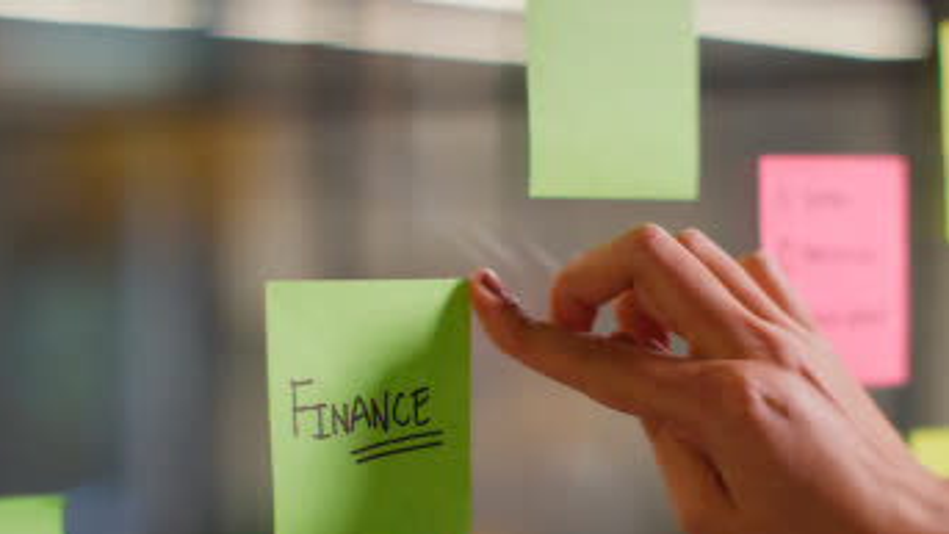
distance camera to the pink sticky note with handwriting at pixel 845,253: 14.9 inches
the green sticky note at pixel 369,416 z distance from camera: 12.4 inches
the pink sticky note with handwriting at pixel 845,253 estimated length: 3.1 inches
